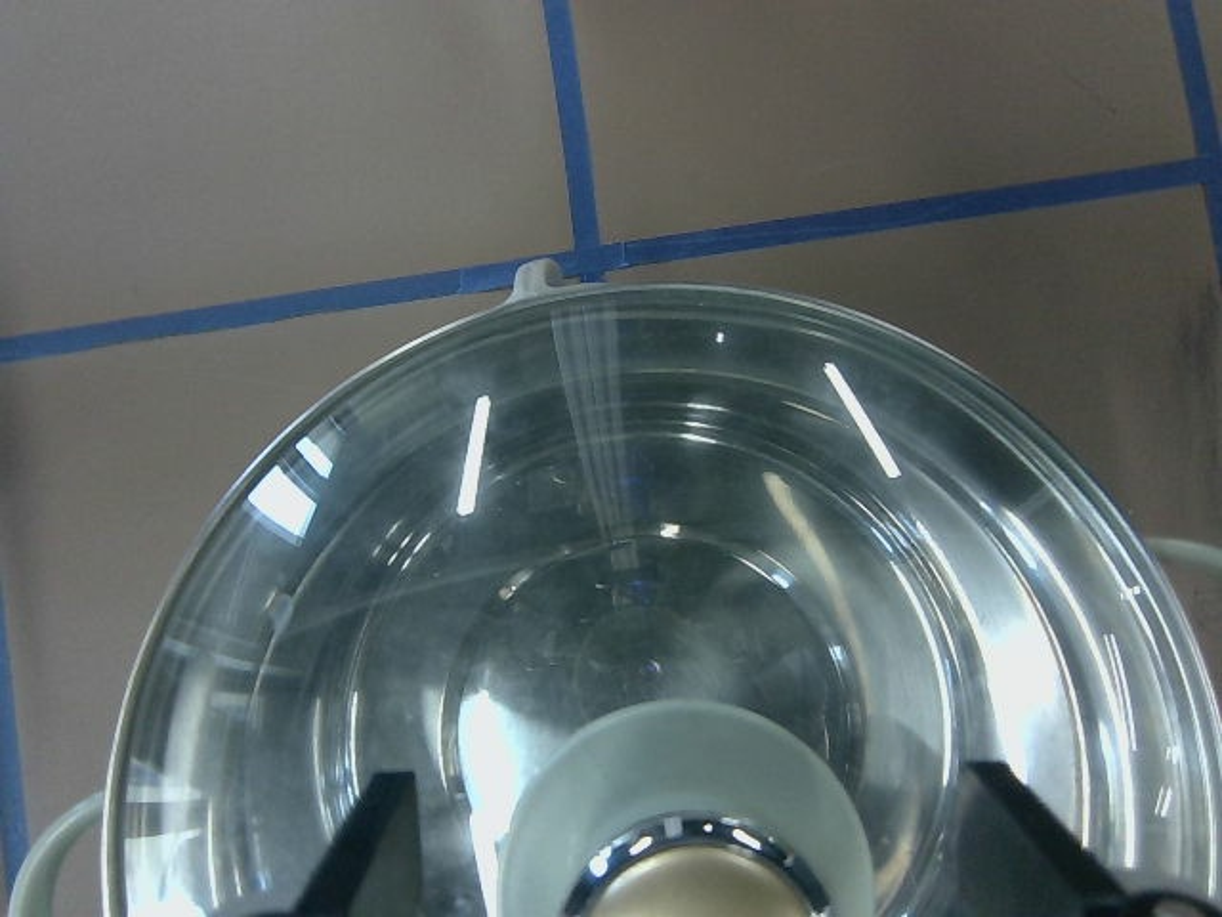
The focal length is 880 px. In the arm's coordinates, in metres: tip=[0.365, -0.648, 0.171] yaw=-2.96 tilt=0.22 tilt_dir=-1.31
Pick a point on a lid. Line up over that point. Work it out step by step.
Lid: pixel (562, 553)
Where the gripper would land: (682, 784)
Gap right in the image ≈ -0.031 m
Gap up in the image ≈ 0.044 m
Image right, in the arm's axes = (cos(yaw), sin(yaw)) = (cos(-2.96), sin(-2.96)) = (-0.984, -0.181)
Image up, in the arm's axes = (-sin(yaw), cos(yaw)) = (0.181, -0.984)
Move = gap right · image right + gap up · image up = -0.031 · (-0.984, -0.181) + 0.044 · (0.181, -0.984) = (0.038, -0.038) m
Target = tip + move = (0.365, -0.648) + (0.038, -0.038) = (0.403, -0.686) m
Distance to move = √(0.038² + (-0.038)²) = 0.054 m
Lined up before moving (within 0.02 m)? 0.054 ≥ 0.02, so no
